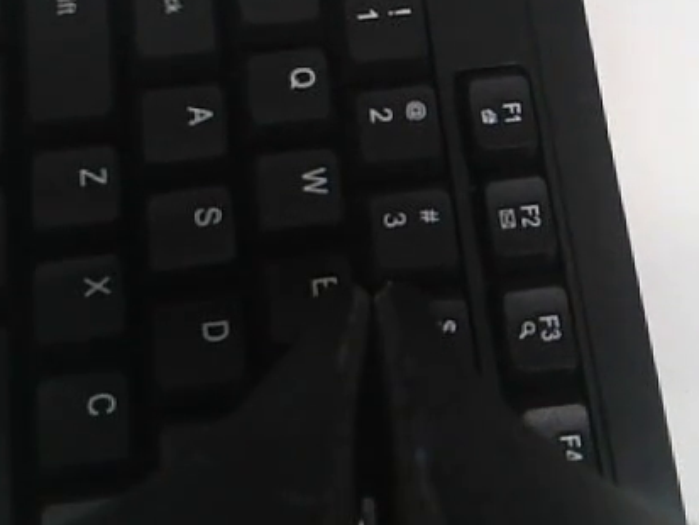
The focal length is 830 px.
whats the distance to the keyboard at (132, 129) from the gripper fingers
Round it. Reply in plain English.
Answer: My estimate: 0.06 m.
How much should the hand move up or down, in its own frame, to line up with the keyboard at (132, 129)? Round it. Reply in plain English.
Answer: You'd move 0.03 m up.
